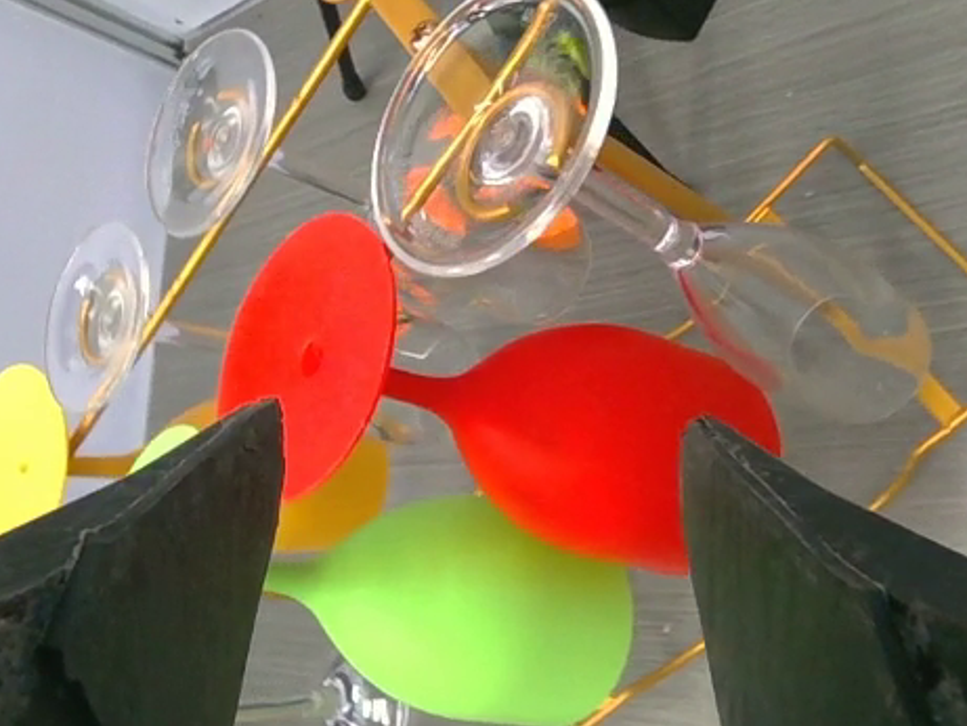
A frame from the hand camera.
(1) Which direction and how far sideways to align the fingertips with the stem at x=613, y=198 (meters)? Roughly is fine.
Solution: right 0.03 m
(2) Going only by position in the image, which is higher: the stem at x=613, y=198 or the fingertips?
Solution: the stem at x=613, y=198
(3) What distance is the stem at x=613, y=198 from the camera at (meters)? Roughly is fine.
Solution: ~0.24 m
